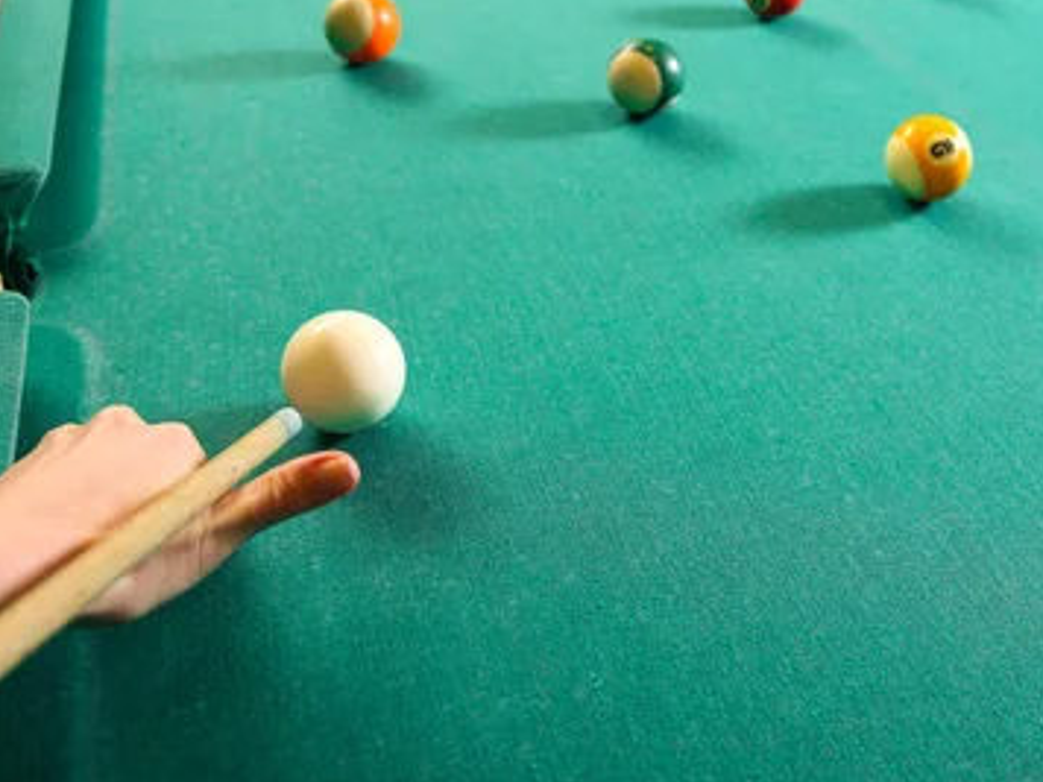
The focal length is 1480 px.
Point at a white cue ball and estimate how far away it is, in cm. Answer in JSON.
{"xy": [344, 370], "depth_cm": 66.2}
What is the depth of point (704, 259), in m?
0.834
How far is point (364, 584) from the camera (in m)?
0.596
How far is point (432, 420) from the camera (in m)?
0.695
